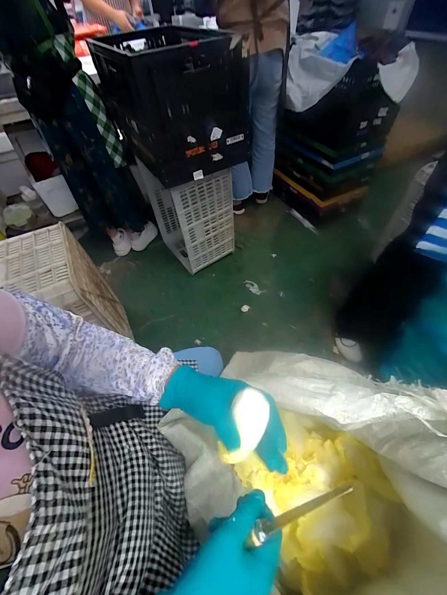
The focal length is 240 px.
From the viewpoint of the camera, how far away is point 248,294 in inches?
58.10

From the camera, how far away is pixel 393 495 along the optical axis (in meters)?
0.44

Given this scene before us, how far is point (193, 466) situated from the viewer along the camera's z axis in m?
0.42

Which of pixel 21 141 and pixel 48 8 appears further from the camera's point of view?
pixel 21 141

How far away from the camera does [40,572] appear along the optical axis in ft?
0.52

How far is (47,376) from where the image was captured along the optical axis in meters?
0.26

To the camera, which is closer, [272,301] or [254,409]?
[254,409]

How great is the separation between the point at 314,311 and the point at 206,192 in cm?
86.5

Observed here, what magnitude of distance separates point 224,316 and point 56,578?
122.1 centimetres

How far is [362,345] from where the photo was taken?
3.753 ft

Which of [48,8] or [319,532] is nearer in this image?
[319,532]

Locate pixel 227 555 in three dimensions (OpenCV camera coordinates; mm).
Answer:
(4, 253, 235)

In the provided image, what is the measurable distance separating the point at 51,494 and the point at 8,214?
2.15 m

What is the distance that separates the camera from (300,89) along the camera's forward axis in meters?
1.60

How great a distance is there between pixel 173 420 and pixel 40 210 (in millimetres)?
1943

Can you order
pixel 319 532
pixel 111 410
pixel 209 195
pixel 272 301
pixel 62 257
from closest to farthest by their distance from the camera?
1. pixel 111 410
2. pixel 319 532
3. pixel 62 257
4. pixel 209 195
5. pixel 272 301

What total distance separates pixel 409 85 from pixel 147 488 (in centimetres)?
195.8

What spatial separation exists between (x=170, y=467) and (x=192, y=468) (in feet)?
0.12

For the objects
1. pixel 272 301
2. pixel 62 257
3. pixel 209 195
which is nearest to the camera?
pixel 62 257

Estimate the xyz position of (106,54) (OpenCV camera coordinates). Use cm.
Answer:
(-45.5, -94.7, 93.1)

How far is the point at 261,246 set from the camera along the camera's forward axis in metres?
1.67

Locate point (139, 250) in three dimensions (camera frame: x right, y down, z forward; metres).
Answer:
(-0.646, -0.363, 1.828)

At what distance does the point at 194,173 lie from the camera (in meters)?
1.02
